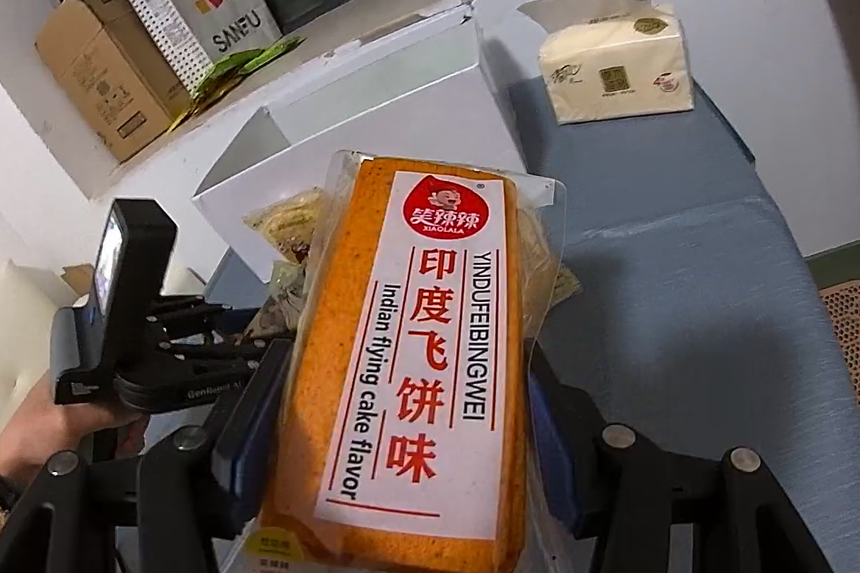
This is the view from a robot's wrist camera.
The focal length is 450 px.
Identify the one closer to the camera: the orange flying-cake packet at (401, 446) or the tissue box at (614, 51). the orange flying-cake packet
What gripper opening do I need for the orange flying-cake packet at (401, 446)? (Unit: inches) 2.1 inches
